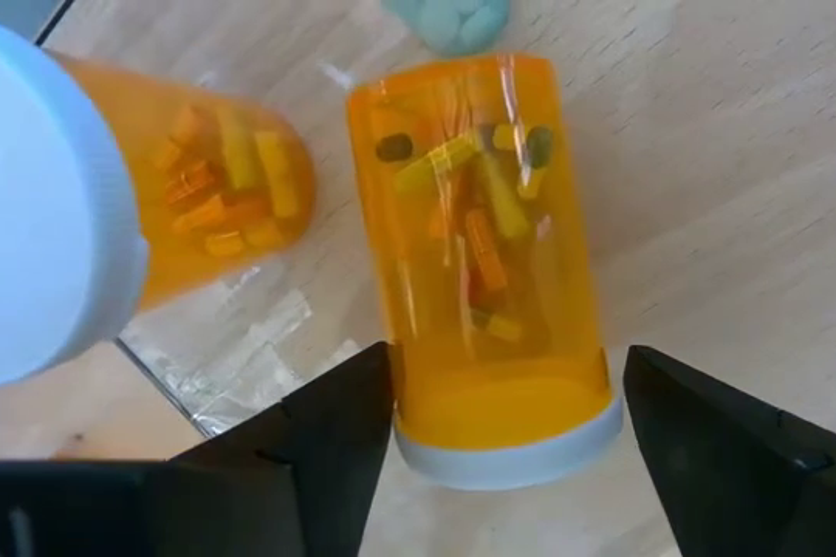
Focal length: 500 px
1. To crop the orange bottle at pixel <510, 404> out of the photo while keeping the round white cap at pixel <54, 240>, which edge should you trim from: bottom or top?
Bottom
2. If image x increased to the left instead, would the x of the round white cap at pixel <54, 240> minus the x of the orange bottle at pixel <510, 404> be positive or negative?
Positive
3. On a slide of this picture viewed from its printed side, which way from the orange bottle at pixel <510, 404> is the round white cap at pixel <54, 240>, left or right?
Left
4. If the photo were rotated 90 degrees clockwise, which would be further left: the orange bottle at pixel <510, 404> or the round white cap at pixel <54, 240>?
The orange bottle
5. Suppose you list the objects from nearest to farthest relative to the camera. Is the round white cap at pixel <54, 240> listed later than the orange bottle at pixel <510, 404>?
No
